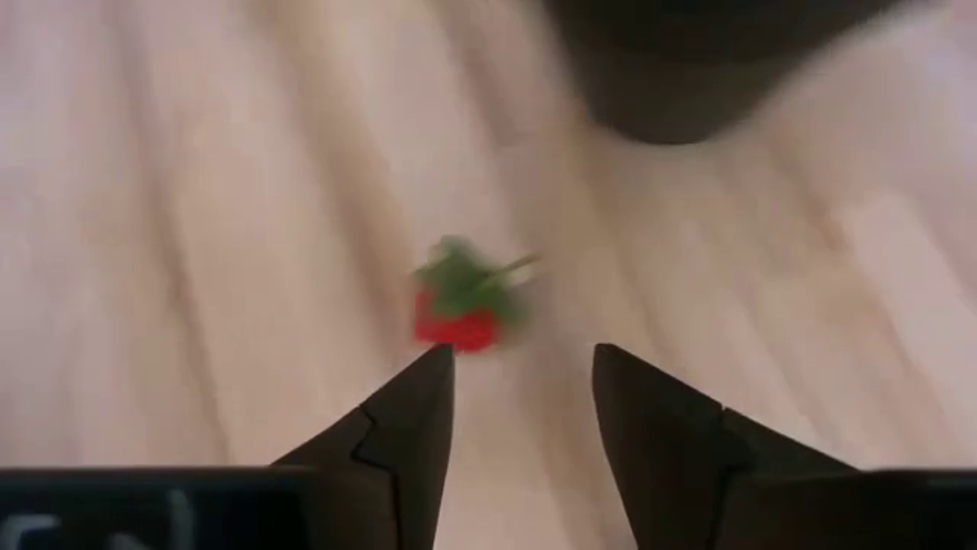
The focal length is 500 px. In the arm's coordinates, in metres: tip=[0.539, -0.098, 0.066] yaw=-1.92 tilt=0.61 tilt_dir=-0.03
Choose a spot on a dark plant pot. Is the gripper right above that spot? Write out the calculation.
Dark plant pot: pixel (680, 61)
Where the gripper would land: (557, 371)
Error right in the picture ≈ 0.035 m
Error up in the picture ≈ 0.063 m
Picture right, in the arm's axes = (cos(yaw), sin(yaw)) = (cos(-1.92), sin(-1.92)) = (-0.342, -0.940)
Picture up, in the arm's axes = (-sin(yaw), cos(yaw)) = (0.940, -0.342)
Move = error right × picture right + error up × picture up = 0.035 × (-0.342, -0.940) + 0.063 × (0.940, -0.342) = (0.047, -0.054) m
Goal = tip + move = (0.539, -0.098) + (0.047, -0.054) = (0.586, -0.152) m
Length of the move = √(0.047² + (-0.054)²) = 0.072 m
Lined up (within 0.02 m)? 0.072 ≥ 0.02, so no
